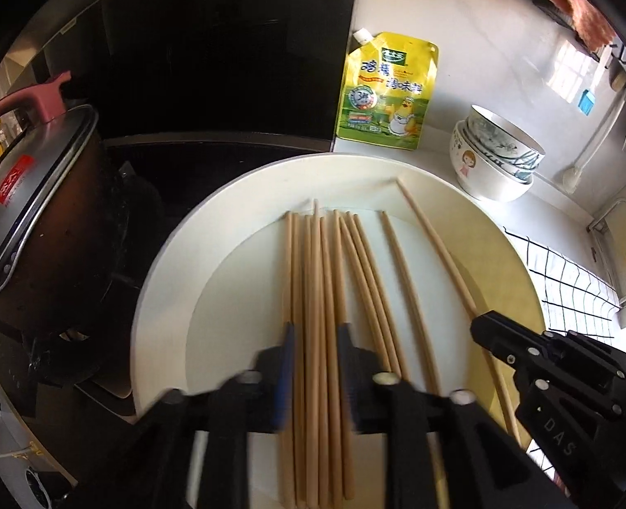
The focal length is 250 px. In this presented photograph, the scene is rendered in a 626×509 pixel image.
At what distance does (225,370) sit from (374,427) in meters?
0.125

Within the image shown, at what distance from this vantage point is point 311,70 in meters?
0.230

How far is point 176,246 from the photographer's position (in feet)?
0.473

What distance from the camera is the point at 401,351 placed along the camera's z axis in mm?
169

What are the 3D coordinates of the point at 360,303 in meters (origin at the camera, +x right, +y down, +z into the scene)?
(0.037, 0.037, 0.187)

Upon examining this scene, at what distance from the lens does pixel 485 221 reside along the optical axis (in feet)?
0.580

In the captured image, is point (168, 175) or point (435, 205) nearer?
point (435, 205)

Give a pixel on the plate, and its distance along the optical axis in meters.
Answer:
[165,279], 0.139 meters

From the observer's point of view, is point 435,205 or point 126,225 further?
point 435,205

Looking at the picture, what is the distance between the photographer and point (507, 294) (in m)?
0.170

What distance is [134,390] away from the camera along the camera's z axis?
93mm

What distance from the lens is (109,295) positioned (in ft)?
0.533

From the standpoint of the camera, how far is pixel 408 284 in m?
0.197

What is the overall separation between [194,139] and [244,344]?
0.314m

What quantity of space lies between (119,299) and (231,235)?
11.7 cm

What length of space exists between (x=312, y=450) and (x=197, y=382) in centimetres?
9.1

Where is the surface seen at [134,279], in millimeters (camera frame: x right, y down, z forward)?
(-133, 17, 153)

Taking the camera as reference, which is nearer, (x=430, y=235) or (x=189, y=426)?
(x=189, y=426)
